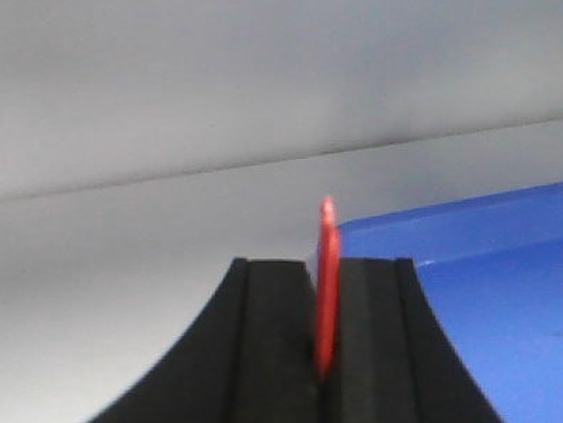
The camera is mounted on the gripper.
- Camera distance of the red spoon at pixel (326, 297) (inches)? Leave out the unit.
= 3.8
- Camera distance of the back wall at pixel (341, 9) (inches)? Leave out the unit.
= 22.1
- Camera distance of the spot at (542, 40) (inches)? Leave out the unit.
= 24.4
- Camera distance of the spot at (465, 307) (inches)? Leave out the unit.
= 15.6
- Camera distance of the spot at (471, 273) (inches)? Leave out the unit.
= 16.7
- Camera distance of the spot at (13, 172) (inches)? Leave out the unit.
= 22.0
